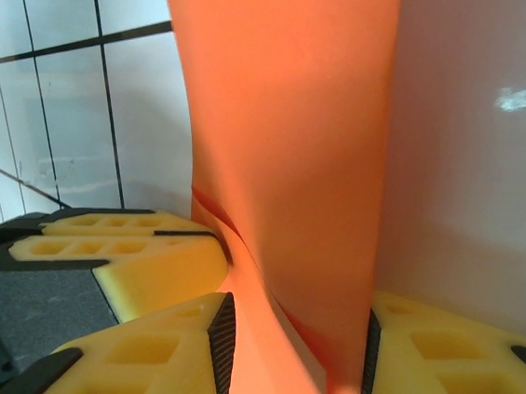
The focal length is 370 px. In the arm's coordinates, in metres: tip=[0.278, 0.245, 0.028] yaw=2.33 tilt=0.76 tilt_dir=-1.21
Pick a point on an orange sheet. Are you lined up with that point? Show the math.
Orange sheet: pixel (260, 51)
Spot straight below the gripper: (293, 310)
Gap right in the image ≈ -0.004 m
Gap up in the image ≈ 0.063 m
Image right, in the arm's axes = (cos(yaw), sin(yaw)) = (cos(2.33), sin(2.33)) = (-0.688, 0.725)
Image up, in the arm's axes = (-sin(yaw), cos(yaw)) = (-0.725, -0.688)
Move = gap right × image right + gap up × image up = -0.004 × (-0.688, 0.725) + 0.063 × (-0.725, -0.688) = (-0.043, -0.046) m
Goal = tip + move = (0.278, 0.245) + (-0.043, -0.046) = (0.235, 0.199) m
Distance to move = √((-0.043)² + (-0.046)²) = 0.063 m
Lined up (within 0.02 m)? 0.063 ≥ 0.02, so no
